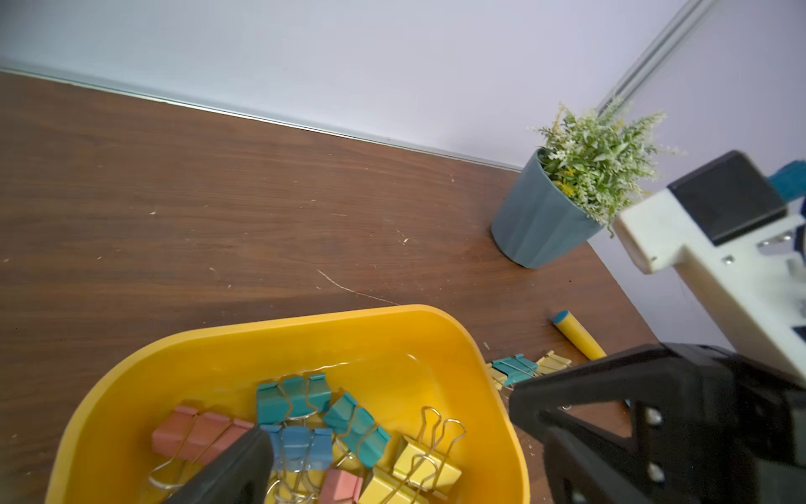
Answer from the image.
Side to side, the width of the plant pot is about 11.5 centimetres.
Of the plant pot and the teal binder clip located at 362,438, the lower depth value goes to the teal binder clip.
